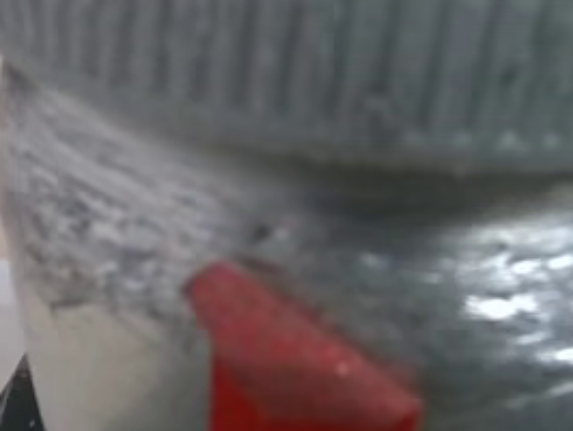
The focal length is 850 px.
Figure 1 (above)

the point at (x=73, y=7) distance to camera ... 54 mm
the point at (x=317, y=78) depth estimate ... 52 mm
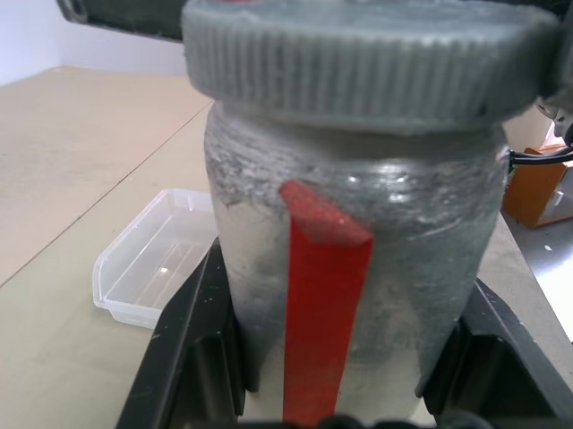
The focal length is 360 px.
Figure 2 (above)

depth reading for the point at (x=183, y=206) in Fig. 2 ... 287 mm
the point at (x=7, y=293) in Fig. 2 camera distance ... 253 mm
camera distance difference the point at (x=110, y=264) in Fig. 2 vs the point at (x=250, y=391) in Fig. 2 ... 157 mm
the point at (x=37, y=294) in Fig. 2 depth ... 253 mm
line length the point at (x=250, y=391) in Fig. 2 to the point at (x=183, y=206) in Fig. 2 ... 232 mm
